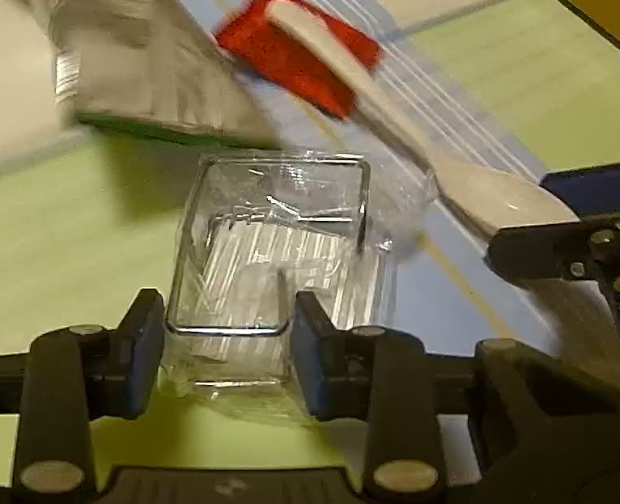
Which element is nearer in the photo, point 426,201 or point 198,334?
point 198,334

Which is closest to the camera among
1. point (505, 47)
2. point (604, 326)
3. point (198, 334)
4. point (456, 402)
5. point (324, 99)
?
point (456, 402)

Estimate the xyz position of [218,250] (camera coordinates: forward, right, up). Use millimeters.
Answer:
(177, -27, 0)

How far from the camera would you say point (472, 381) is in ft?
0.324

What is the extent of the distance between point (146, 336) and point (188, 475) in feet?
0.189

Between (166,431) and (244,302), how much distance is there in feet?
0.146

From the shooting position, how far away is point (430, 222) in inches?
8.85

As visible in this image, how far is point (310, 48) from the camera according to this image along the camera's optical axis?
241mm

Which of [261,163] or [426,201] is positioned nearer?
[261,163]

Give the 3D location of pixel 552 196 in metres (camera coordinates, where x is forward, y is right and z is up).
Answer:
(0.213, 0.091, 0.018)

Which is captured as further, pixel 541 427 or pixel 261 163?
pixel 261 163

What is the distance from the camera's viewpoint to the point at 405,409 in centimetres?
8.1

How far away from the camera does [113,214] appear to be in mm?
206

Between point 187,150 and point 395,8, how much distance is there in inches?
5.82

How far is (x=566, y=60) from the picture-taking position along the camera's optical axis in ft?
0.980

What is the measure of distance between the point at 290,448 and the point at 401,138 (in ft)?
0.433

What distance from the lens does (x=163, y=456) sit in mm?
163

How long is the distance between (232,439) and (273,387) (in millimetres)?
24

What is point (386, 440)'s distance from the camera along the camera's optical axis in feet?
0.244

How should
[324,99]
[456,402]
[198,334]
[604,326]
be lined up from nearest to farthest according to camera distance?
[456,402] < [198,334] < [604,326] < [324,99]

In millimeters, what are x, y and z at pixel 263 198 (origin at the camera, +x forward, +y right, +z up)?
(185, -14, 16)

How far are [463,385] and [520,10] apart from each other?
290 mm

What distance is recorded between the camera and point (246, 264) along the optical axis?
17.5 centimetres
